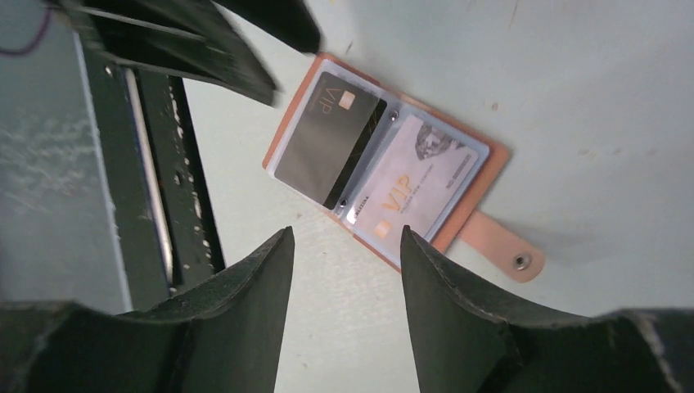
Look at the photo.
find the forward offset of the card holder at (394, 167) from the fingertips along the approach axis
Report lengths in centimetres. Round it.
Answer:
8 cm
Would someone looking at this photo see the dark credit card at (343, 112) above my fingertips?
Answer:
yes
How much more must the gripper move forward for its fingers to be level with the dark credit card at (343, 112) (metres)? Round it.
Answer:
0.12 m
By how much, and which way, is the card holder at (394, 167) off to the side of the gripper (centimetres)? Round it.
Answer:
3 cm to the right
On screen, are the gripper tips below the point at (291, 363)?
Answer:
no
